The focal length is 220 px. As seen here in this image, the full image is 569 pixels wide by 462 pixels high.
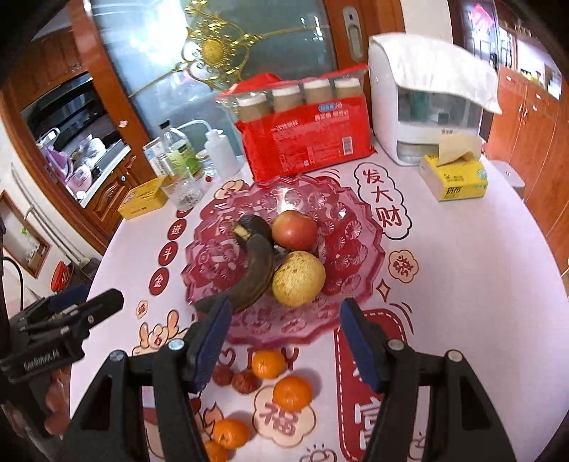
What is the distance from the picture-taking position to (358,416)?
18.6cm

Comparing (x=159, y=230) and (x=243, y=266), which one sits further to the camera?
(x=159, y=230)

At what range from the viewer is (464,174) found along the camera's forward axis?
29.7 centimetres

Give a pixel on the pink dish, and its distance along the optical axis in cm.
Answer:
(359, 256), 26.8 cm

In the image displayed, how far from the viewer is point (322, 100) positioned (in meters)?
0.356

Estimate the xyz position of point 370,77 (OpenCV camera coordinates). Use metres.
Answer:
(0.191, -0.375, 0.352)

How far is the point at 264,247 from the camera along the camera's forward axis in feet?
0.916

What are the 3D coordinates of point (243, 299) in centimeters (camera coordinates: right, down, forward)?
(-4.7, 6.1, 23.6)

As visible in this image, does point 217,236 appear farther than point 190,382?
Yes

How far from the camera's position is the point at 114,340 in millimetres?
312

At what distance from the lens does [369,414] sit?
0.185m

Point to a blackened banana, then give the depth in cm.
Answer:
[256,273], 25.5 cm

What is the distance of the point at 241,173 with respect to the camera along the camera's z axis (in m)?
0.530

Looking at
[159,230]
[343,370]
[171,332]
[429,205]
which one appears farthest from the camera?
[159,230]

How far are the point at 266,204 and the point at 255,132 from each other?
0.488 feet

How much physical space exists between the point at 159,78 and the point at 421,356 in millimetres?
742

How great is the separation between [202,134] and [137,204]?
0.279m

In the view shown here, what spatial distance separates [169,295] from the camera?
13.83 inches

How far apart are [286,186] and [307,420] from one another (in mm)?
353
